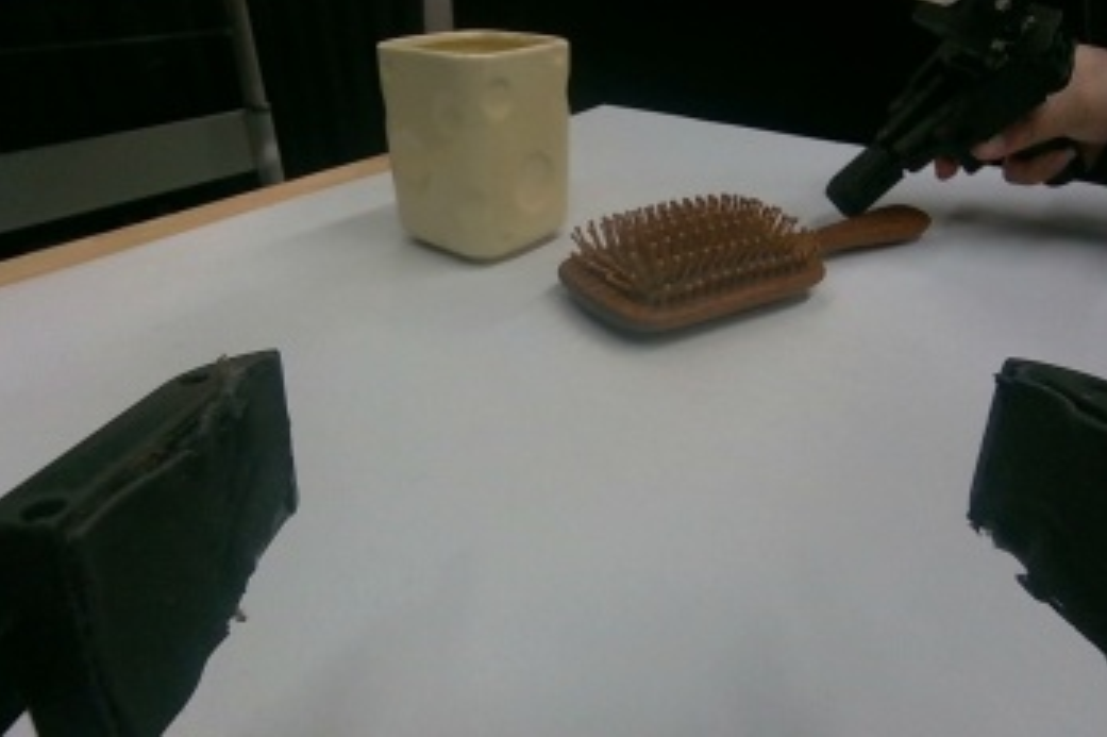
1. A pointer held at the cup @ x=470, y=81 should indicate the brush handle @ x=888, y=224. Which way in the image does it aim horizontally, right or left?
(a) right
(b) left
a
2. Coming at the cup @ x=470, y=81 from the side opposite the brush handle @ x=888, y=224: is that the left or right in the camera image?
(a) right
(b) left
b
